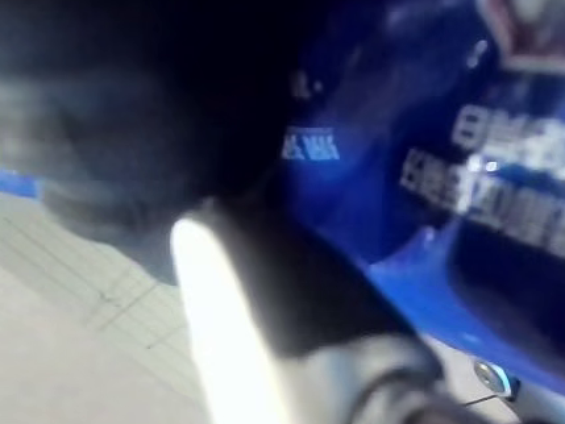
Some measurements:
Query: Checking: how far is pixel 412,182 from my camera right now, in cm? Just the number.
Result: 8
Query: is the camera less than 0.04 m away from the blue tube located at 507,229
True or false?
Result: False
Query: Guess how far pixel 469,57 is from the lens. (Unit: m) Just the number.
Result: 0.07
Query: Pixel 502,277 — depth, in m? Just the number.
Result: 0.07
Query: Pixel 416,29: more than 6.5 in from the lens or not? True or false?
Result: False
